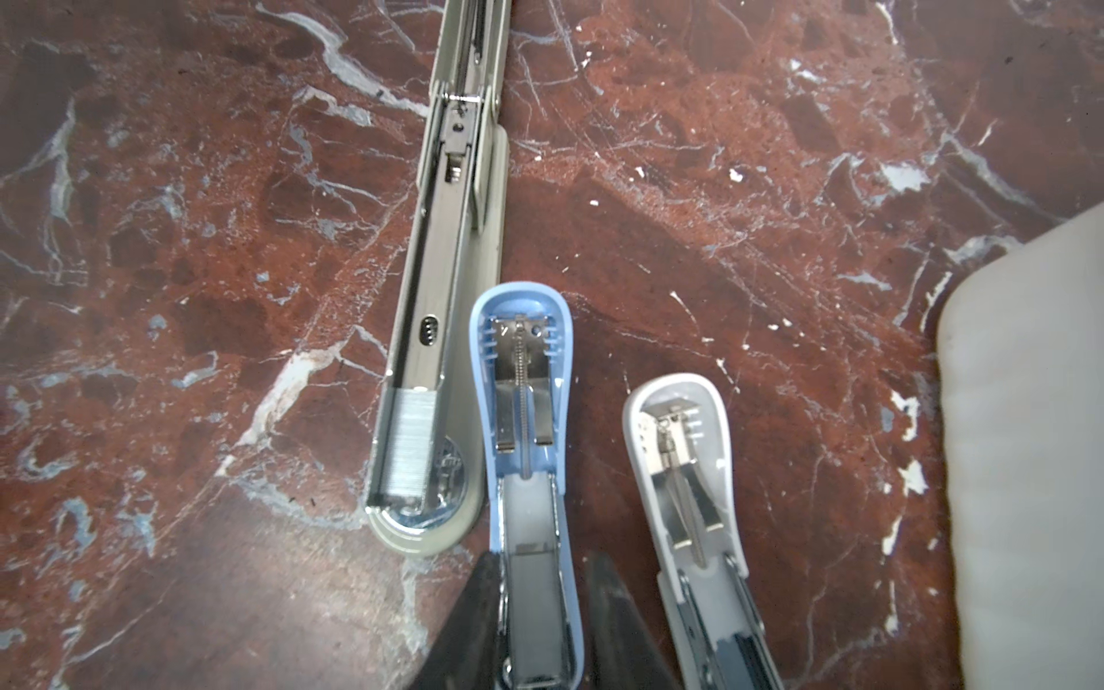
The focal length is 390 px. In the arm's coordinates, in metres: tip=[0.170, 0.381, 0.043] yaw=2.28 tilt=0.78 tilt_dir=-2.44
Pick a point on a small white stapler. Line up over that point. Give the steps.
Small white stapler: at (682, 453)
Going straight down, the gripper lands at: (533, 558)
Error right in the image ≈ 0.043 m
Error up in the image ≈ 0.026 m
Image right, in the arm's axes = (cos(yaw), sin(yaw)) = (cos(2.28), sin(2.28)) = (-0.651, 0.759)
Image up, in the arm's axes = (-sin(yaw), cos(yaw)) = (-0.759, -0.651)
Move = error right · image right + error up · image up = 0.043 · (-0.651, 0.759) + 0.026 · (-0.759, -0.651) = (-0.048, 0.016) m
Target = tip + move = (0.170, 0.381) + (-0.048, 0.016) = (0.122, 0.397) m
Distance to move = √((-0.048)² + 0.016²) = 0.051 m
Lined up before moving (within 0.02 m)? 0.051 ≥ 0.02, so no
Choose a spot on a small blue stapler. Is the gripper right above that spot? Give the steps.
Small blue stapler: at (523, 371)
Going straight down, the gripper lands at: (533, 558)
Error right in the image ≈ -0.003 m
Error up in the image ≈ 0.049 m
Image right, in the arm's axes = (cos(yaw), sin(yaw)) = (cos(2.28), sin(2.28)) = (-0.651, 0.759)
Image up, in the arm's axes = (-sin(yaw), cos(yaw)) = (-0.759, -0.651)
Move = error right · image right + error up · image up = -0.003 · (-0.651, 0.759) + 0.049 · (-0.759, -0.651) = (-0.035, -0.034) m
Target = tip + move = (0.170, 0.381) + (-0.035, -0.034) = (0.135, 0.347) m
Distance to move = √((-0.035)² + (-0.034)²) = 0.049 m
Lined up (within 0.02 m)? 0.049 ≥ 0.02, so no
